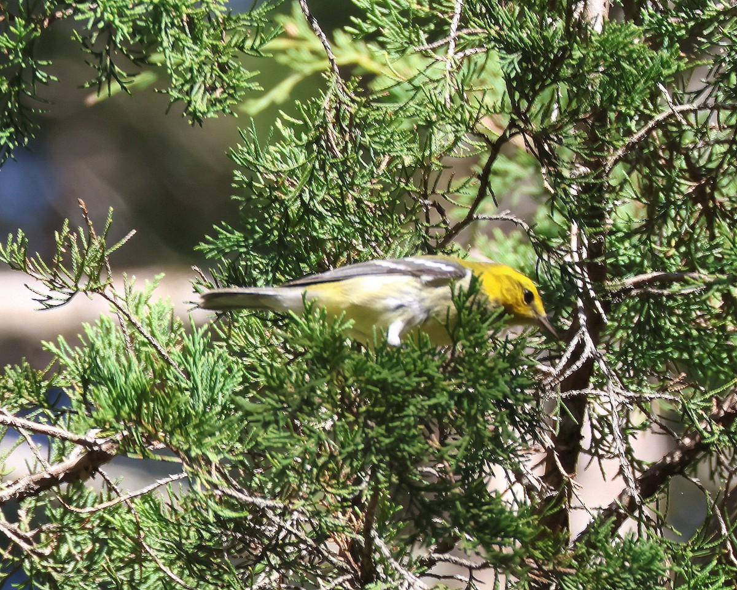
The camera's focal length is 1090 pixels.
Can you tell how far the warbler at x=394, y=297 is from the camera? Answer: 0.362 m
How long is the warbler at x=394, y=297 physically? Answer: 0.112 m
